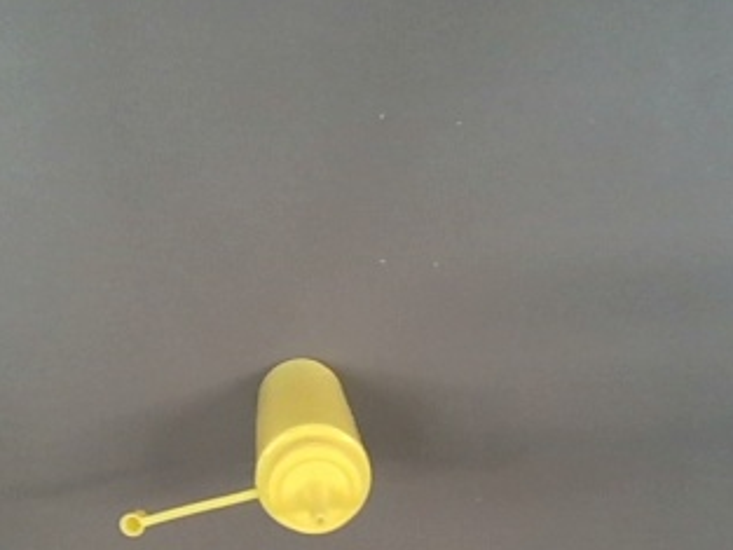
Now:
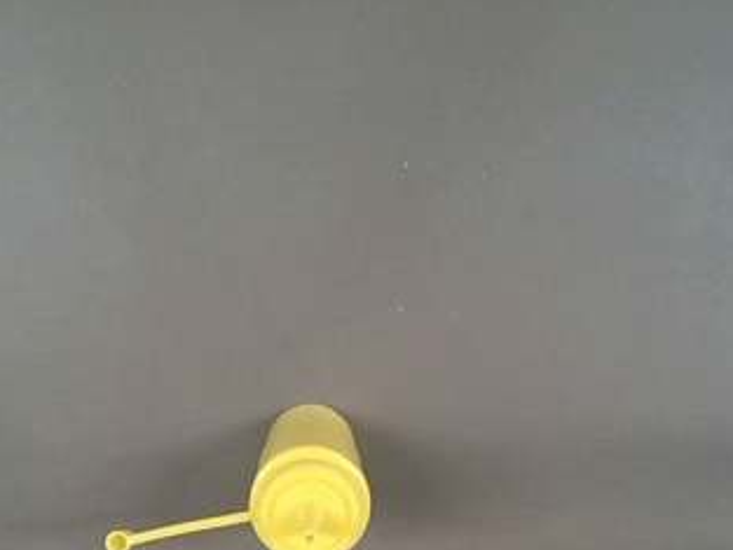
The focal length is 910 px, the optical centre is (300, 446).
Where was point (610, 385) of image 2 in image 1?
[588, 325]
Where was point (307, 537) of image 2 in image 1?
[315, 516]
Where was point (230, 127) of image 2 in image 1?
[203, 84]
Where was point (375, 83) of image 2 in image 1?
[348, 32]
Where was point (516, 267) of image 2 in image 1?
[495, 215]
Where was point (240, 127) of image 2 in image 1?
[213, 84]
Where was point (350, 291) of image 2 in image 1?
[332, 246]
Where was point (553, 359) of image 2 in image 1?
[533, 303]
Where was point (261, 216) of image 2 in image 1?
[239, 175]
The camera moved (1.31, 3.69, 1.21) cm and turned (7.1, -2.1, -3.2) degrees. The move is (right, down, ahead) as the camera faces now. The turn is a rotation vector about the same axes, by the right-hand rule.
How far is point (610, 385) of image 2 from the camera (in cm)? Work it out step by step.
In image 1: (588, 325)
Lens distortion: small
Without the rotation = (588, 325) rotated by (-7.1, 2.1, 3.2) degrees = (626, 455)
Shift in y = 455 − 385 = 70 px
Pixels from centre = 455 − 446 = 9 px
Depth = (focal length × move down − pixels from centre × move ahead) ÷ shift = (910 × 3.69 − 9 × 1.21) ÷ 70 = (3357.9 − 10.89) ÷ 70 = 3347.01 ÷ 70 = 47.8 cm
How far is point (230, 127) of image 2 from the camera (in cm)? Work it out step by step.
In image 1: (203, 84)
Lens distortion: small
Without the rotation = (203, 84) rotated by (-7.1, 2.1, 3.2) degrees = (256, 206)
Shift in y = 206 − 127 = 79 px
Pixels from centre = 206 − 446 = -240 px
Depth = (focal length × move down − pixels from centre × move ahead) ÷ shift = (910 × 3.69 − (-240) × 1.21) ÷ 79 = (3357.9 − (-290.4)) ÷ 79 = 3648.3 ÷ 79 = 46.2 cm
